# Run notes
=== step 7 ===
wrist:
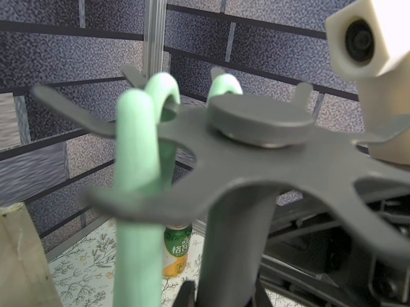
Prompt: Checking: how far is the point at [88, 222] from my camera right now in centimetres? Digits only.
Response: 60.2

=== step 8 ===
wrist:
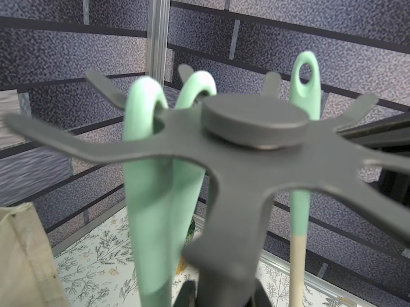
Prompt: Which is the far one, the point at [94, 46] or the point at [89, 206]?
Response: point at [89, 206]

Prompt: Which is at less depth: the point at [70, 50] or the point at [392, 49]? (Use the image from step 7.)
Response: point at [392, 49]

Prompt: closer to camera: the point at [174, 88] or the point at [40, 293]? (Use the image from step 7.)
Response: point at [174, 88]

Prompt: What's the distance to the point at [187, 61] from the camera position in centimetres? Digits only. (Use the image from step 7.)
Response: 57.6

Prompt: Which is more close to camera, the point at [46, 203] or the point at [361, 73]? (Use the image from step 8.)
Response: point at [361, 73]

